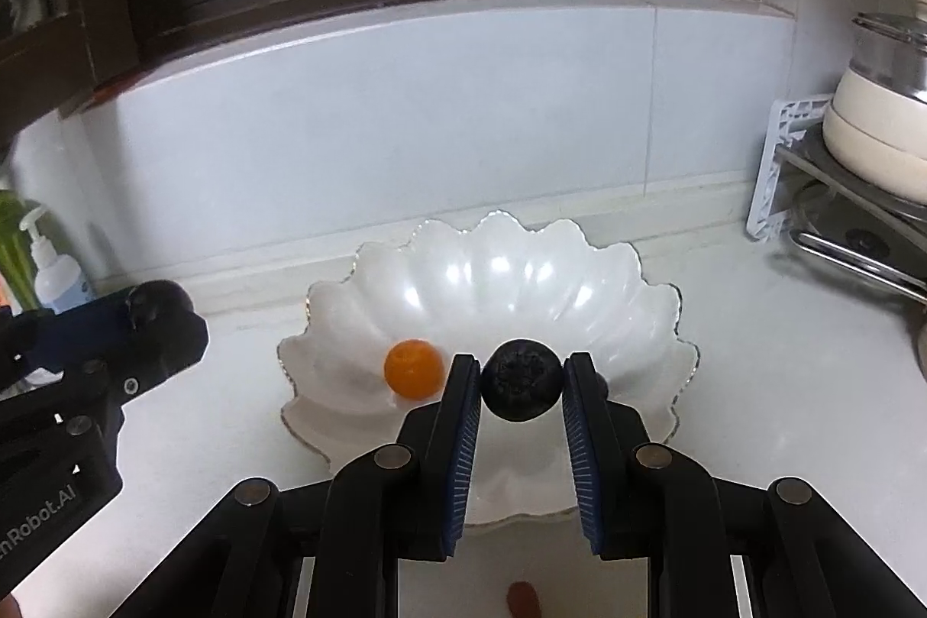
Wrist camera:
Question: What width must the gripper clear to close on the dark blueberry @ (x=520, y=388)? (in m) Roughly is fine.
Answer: 0.02 m

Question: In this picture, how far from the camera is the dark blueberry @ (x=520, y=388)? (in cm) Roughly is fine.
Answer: 12 cm

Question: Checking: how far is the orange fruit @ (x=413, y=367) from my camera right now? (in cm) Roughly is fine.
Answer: 32 cm

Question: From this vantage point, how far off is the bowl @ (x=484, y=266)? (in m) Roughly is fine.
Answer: 0.42 m

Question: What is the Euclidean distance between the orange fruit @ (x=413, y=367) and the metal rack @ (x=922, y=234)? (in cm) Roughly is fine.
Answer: 41 cm

